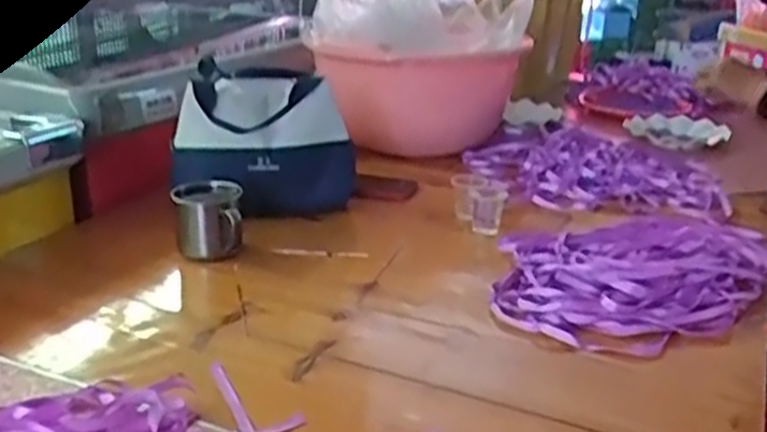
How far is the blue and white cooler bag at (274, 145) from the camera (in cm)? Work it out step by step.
Endpoints: (171, 146), (353, 147)
Physical size ≈ 25.0 cm
Apparent size = sqrt((353 - 171)^2 + (147 - 146)^2) = 182 px
Focal length ≈ 810 px
Distance from the camera = focal length * physical size / apparent size = 810 * 25.0 / 182 = 111.3 cm
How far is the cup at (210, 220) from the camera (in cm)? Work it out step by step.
Endpoints: (207, 180), (206, 260)
Physical size ≈ 9.8 cm
Apparent size = sqrt((207 - 206)^2 + (260 - 180)^2) = 80 px
Distance from the camera = focal length * physical size / apparent size = 810 * 9.8 / 80 = 99.2 cm
